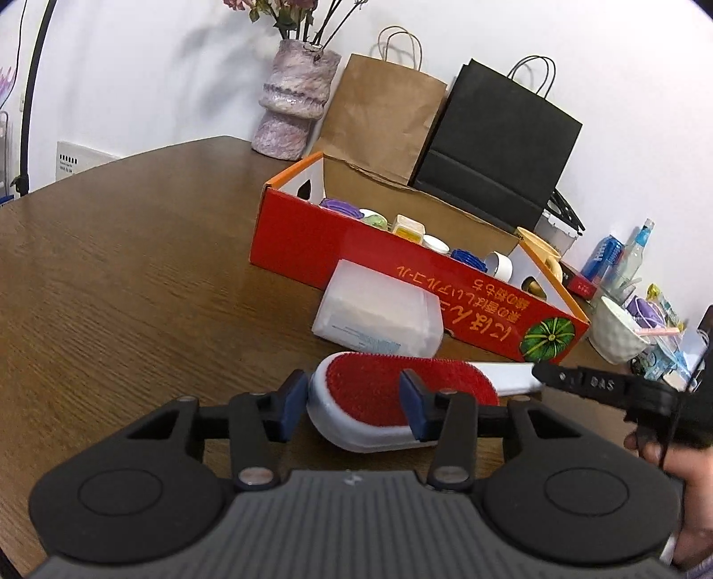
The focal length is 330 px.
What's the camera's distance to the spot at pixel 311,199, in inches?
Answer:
Approximately 15.3 inches
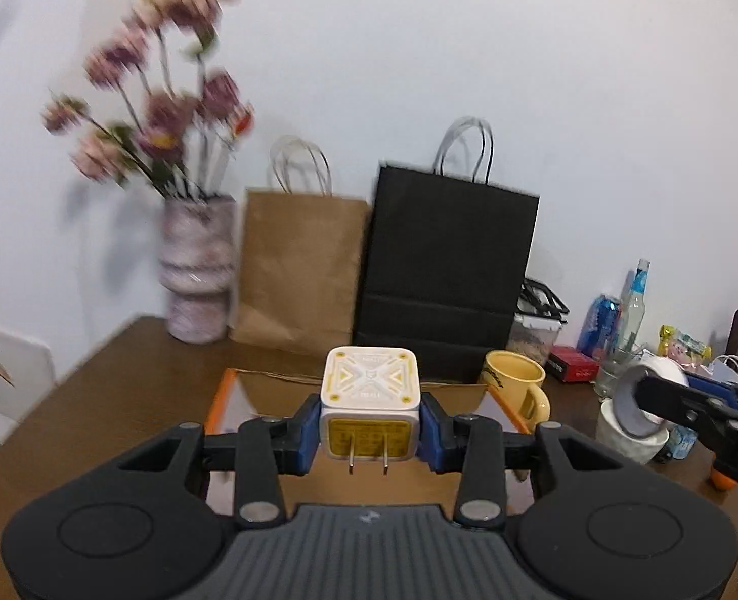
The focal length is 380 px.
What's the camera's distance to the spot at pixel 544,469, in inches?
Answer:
Approximately 3.0 inches
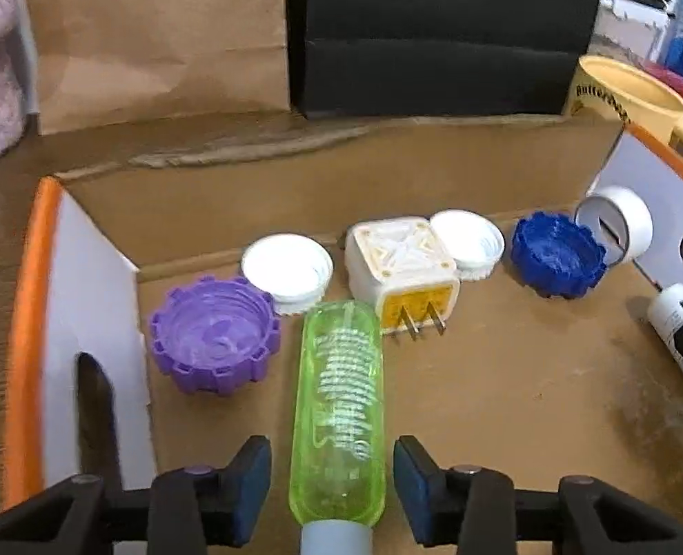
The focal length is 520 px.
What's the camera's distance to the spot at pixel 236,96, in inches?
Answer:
Approximately 14.9 inches
